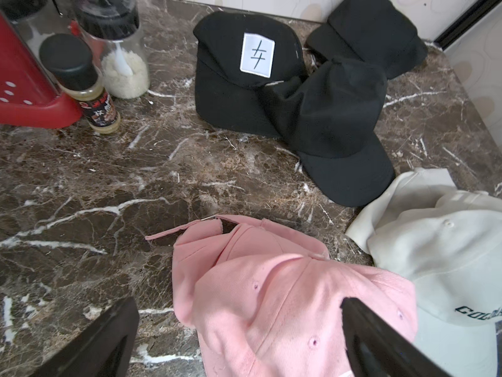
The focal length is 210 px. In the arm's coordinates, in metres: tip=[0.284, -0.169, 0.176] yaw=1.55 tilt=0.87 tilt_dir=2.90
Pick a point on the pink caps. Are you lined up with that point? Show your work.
Pink caps: at (264, 287)
Where the gripper would land if it went straight down: (216, 295)
Gap right in the image ≈ 0.035 m
Gap up in the image ≈ 0.005 m
Image right, in the arm's axes = (cos(yaw), sin(yaw)) = (cos(1.55), sin(1.55)) = (0.021, 1.000)
Image up, in the arm's axes = (-sin(yaw), cos(yaw)) = (-1.000, 0.021)
Move = gap right · image right + gap up · image up = 0.035 · (0.021, 1.000) + 0.005 · (-1.000, 0.021) = (-0.004, 0.035) m
Target = tip + move = (0.284, -0.169) + (-0.004, 0.035) = (0.280, -0.134) m
Length of the move = √((-0.004)² + 0.035²) = 0.035 m
Lined up (within 0.02 m)? 0.035 ≥ 0.02, so no
